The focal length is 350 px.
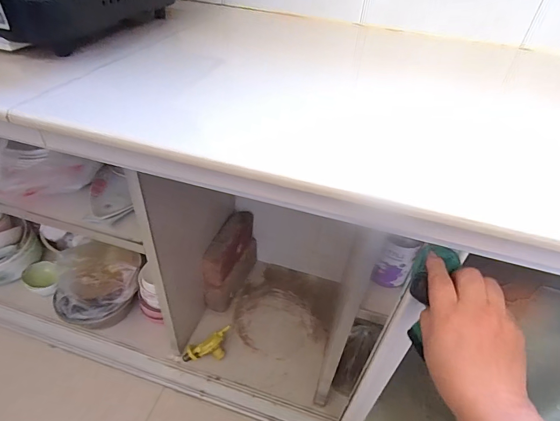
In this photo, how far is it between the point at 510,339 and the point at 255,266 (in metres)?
0.947

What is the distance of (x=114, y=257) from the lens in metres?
0.913

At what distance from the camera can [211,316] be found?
105.8 centimetres

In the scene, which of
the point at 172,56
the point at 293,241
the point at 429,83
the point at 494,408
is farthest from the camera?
the point at 293,241

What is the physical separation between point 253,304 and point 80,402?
487 mm

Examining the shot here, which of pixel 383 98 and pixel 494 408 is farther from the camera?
pixel 383 98

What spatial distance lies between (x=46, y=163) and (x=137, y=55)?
0.804 feet

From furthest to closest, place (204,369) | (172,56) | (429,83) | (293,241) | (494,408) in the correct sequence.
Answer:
(293,241)
(204,369)
(429,83)
(172,56)
(494,408)

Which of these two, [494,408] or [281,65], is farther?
[281,65]

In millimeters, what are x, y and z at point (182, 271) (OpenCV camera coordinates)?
(-246, 154, 886)

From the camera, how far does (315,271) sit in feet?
3.615

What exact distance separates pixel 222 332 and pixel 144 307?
227 mm

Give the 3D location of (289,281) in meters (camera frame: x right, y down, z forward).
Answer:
(0.032, 0.233, 1.152)

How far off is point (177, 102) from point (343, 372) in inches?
28.82

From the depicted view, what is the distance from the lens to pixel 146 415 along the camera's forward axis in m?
0.816

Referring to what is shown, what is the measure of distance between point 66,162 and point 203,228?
377mm

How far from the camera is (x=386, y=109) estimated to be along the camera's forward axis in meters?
0.811

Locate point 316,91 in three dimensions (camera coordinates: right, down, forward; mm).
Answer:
(83, -273, 805)

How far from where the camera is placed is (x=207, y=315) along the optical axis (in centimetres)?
105.5

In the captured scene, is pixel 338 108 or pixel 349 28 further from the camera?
pixel 338 108

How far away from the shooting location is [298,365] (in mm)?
919

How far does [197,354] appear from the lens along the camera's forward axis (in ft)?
2.986

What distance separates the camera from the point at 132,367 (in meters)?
0.894
